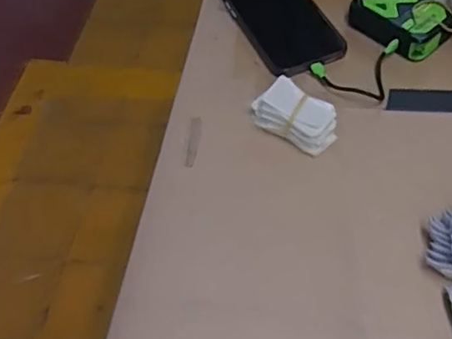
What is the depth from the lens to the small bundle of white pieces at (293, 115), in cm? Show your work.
Edge pixels: (259, 95), (334, 141)
Actual span across the line of sight ≈ 7.6 cm
Span in the image = sqrt((334 - 259)^2 + (141 - 95)^2) = 88 px
Focal length ≈ 610 px
Distance = focal length * actual span / span in the image = 610 * 7.6 / 88 = 52.7 cm
